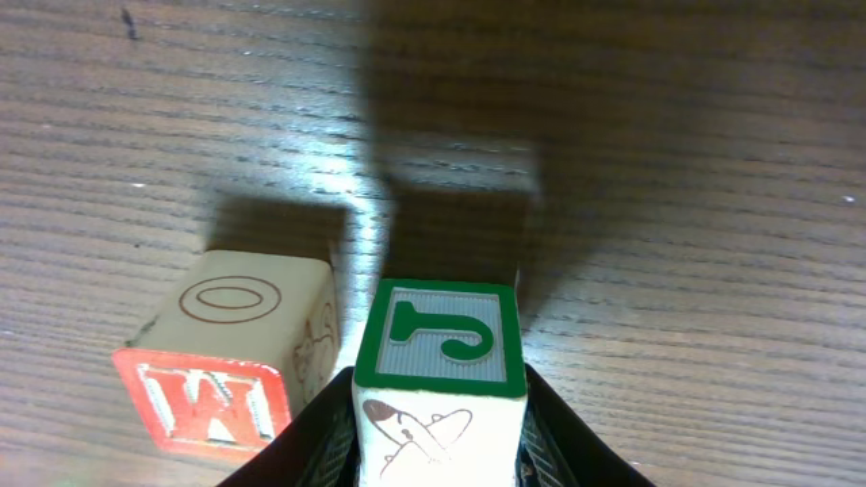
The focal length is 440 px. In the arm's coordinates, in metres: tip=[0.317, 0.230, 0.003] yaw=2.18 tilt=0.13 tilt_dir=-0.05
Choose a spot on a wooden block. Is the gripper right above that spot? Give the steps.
Wooden block: at (444, 337)
Spot straight below the gripper: (428, 403)
Offset right in the image ~ 0.004 m
Offset up in the image ~ 0.023 m
Image right, in the arm's axes = (cos(yaw), sin(yaw)) = (cos(2.18), sin(2.18)) = (-0.572, 0.820)
Image up, in the arm's axes = (-sin(yaw), cos(yaw)) = (-0.820, -0.572)
Move = offset right * image right + offset up * image up = 0.004 * (-0.572, 0.820) + 0.023 * (-0.820, -0.572) = (-0.021, -0.010) m
New position = tip + move = (0.317, 0.230) + (-0.021, -0.010) = (0.296, 0.220) m
Length of the move = sqrt((-0.021)**2 + (-0.010)**2) = 0.023 m
Lined up (within 0.02 m)? 0.023 >= 0.02, so no
